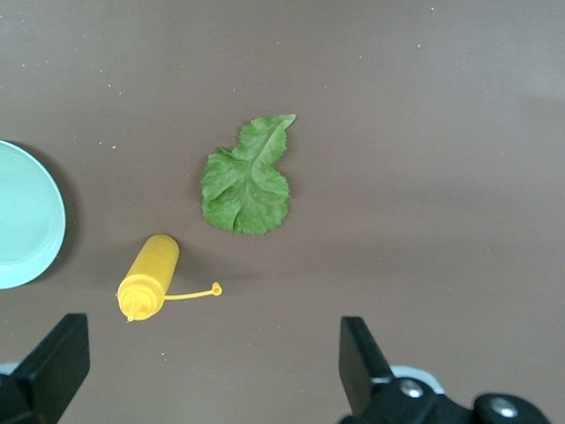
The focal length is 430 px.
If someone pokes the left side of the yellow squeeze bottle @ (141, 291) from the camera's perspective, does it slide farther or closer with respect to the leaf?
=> Closer
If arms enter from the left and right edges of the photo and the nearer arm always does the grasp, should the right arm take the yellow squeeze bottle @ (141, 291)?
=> No
